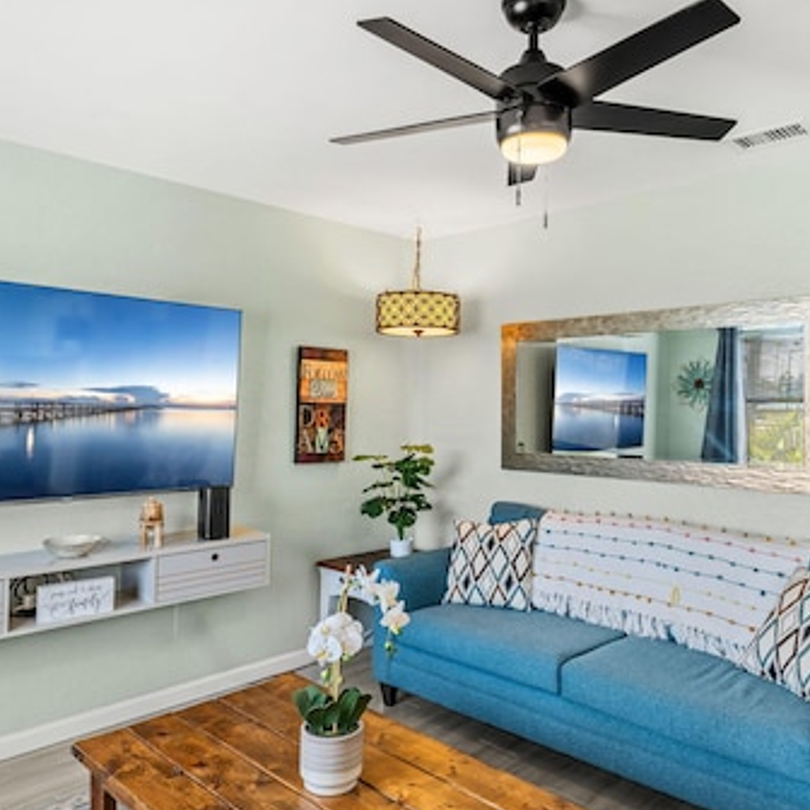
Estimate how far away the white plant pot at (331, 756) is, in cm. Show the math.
Edge pixels: (331, 734), (331, 797)
Physical size ~ 15.5 cm
Apparent size = 797 - 734 = 63 px
Focal length ~ 750 px
Depth = focal length * physical size / apparent size = 750 * 15.5 / 63 = 184.5 cm
